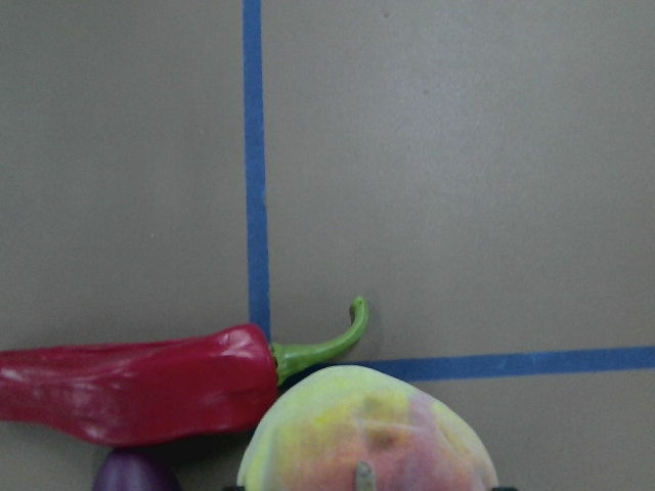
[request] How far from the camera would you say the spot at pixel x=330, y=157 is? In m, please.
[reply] Depth: 0.256 metres.
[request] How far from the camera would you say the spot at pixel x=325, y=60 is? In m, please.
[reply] Depth: 0.260 metres.
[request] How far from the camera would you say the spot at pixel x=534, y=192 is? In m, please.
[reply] Depth: 0.248 metres.
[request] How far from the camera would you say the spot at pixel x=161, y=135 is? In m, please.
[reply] Depth: 0.260 metres.
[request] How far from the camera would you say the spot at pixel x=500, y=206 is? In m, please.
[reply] Depth: 0.249 metres.
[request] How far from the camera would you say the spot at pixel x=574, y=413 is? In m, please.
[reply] Depth: 0.224 metres.
